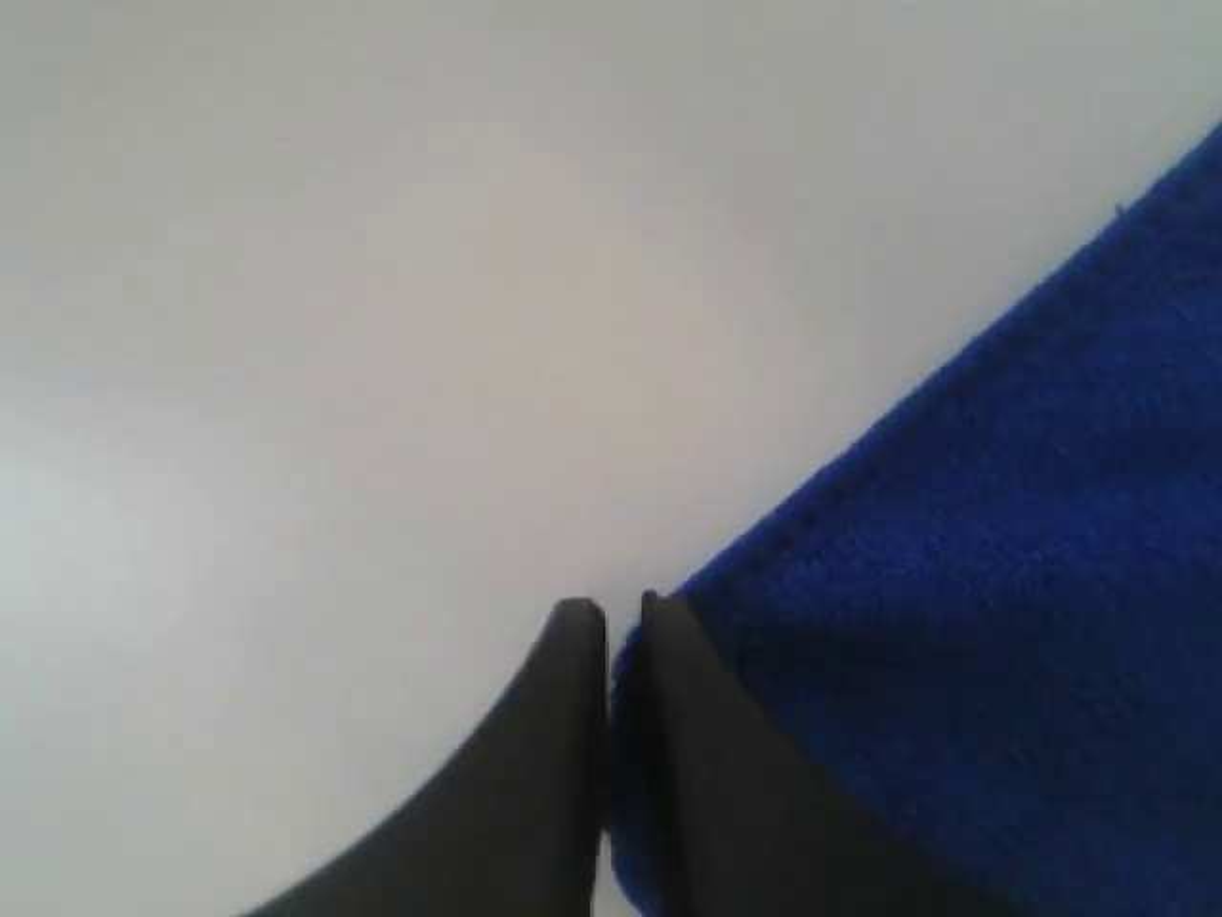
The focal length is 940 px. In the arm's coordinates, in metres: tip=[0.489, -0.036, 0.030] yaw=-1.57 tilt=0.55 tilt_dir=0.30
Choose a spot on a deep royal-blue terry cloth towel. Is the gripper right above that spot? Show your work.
Deep royal-blue terry cloth towel: at (974, 616)
Going straight down, the gripper lands at: (639, 656)
Gap right in the image ≈ 0.045 m
Gap up in the image ≈ 0.007 m
Image right, in the arm's axes = (cos(yaw), sin(yaw)) = (cos(-1.57), sin(-1.57)) = (0.001, -1.000)
Image up, in the arm's axes = (-sin(yaw), cos(yaw)) = (1.000, 0.001)
Move = gap right × image right + gap up × image up = 0.045 × (0.001, -1.000) + 0.007 × (1.000, 0.001) = (0.007, -0.045) m
New position = tip + move = (0.489, -0.036) + (0.007, -0.045) = (0.496, -0.081) m
Length of the move = √(0.007² + (-0.045)²) = 0.046 m
Lined up (within 0.02 m)? 0.046 ≥ 0.02, so no
